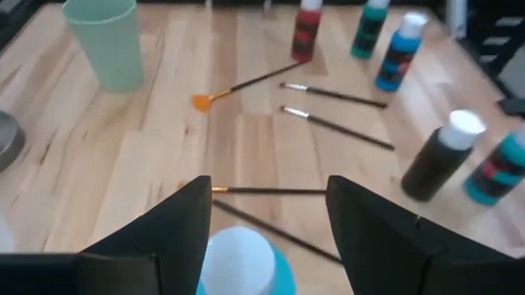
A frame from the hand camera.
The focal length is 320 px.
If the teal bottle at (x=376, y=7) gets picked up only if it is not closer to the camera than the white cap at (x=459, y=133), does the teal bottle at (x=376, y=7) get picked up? Yes
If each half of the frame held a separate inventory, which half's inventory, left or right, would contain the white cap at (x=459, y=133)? Right
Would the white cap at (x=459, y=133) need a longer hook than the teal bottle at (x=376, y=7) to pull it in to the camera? No
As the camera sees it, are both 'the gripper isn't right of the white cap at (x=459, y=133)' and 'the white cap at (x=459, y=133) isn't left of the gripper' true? Yes
